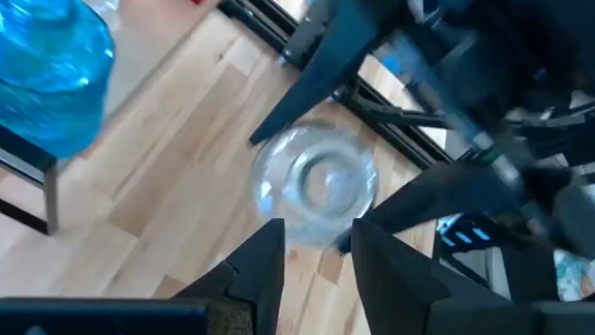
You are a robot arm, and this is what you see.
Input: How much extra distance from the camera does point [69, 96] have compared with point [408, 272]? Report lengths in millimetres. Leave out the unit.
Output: 88
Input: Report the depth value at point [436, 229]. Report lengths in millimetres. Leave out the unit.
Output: 646
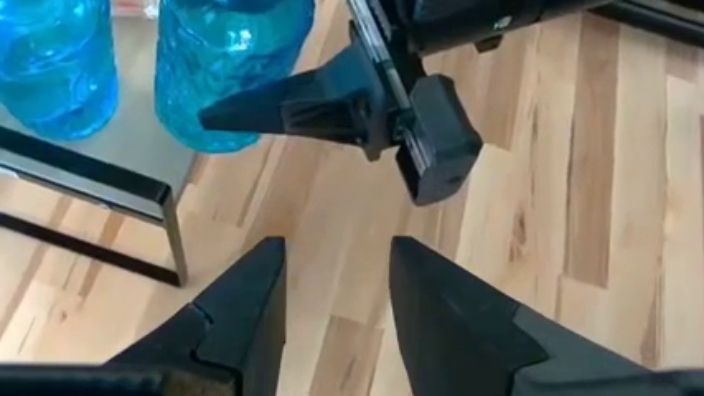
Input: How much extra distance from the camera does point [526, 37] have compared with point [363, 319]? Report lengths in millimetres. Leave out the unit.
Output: 143
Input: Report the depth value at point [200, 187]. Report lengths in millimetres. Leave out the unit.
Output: 434
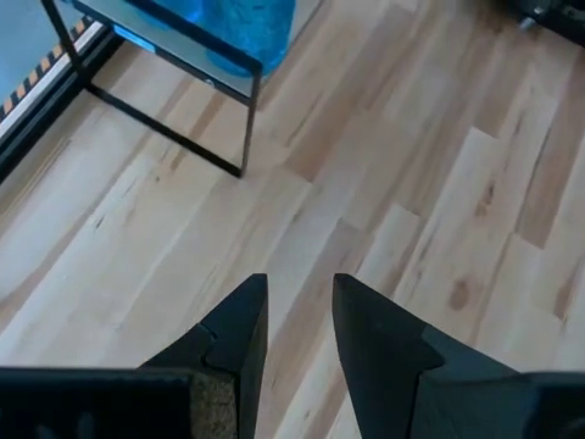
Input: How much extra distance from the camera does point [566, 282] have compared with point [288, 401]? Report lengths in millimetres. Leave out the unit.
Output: 82
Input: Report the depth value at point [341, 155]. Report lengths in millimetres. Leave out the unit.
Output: 456
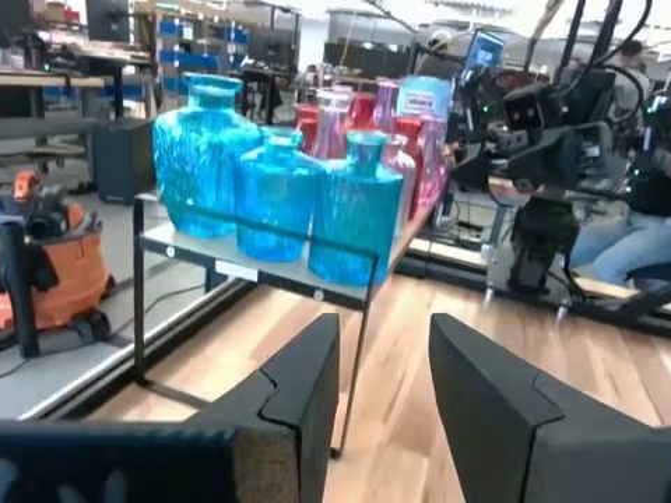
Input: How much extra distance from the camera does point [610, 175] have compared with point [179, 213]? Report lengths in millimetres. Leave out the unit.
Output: 72
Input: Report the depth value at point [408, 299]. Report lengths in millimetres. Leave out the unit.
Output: 660
